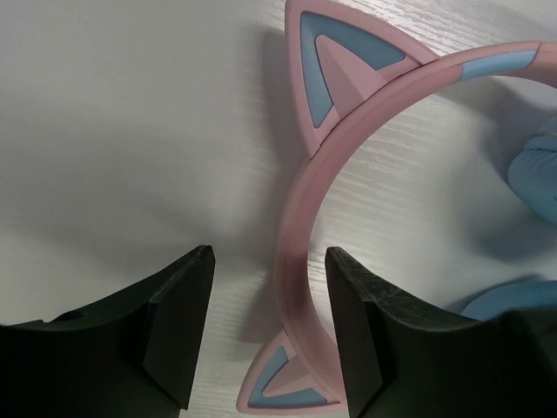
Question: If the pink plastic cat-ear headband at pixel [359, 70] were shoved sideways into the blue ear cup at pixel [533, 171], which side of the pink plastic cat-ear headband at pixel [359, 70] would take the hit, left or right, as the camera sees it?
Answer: Right

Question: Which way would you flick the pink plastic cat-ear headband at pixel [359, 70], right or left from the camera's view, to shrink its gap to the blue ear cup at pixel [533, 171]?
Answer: Right

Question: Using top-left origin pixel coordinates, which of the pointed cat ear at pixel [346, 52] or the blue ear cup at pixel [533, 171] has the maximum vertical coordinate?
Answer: The blue ear cup

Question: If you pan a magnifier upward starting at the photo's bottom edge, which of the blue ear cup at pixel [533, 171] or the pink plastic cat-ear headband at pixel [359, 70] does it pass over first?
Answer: The blue ear cup

